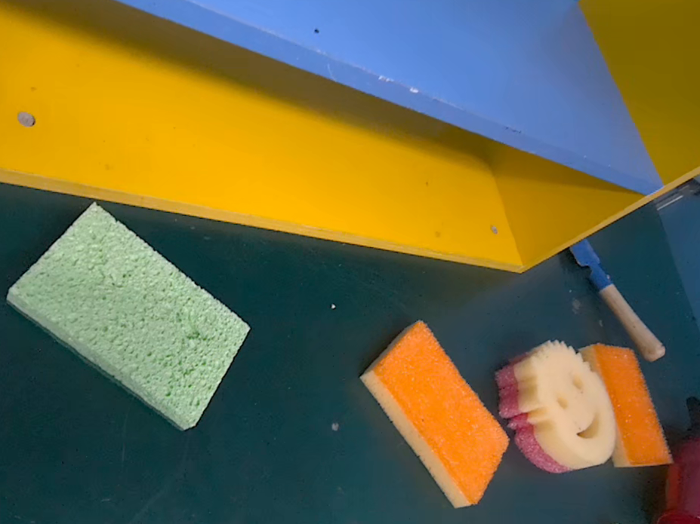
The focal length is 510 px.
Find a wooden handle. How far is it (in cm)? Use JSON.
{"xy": [641, 335], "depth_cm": 56.0}
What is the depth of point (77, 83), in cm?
32.7
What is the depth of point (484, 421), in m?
0.391
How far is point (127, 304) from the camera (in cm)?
28.0
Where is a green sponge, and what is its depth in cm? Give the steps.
Location: (112, 301)
Edge pixels: (48, 250), (221, 378)
Apparent span = sqrt((221 - 48)^2 + (378 - 250)^2) = 215 px
Real span: about 11.3 cm
Depth = focal length * real span / apparent span = 510 * 11.3 / 215 = 26.8 cm
